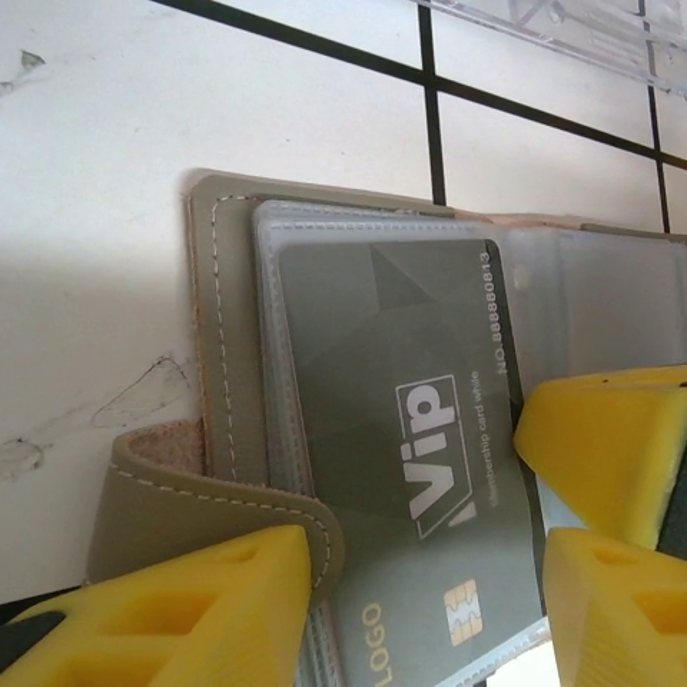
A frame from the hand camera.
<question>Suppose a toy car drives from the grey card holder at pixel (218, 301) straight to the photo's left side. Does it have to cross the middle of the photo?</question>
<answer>no</answer>
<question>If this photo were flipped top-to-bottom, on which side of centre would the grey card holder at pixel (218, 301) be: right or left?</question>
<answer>left</answer>
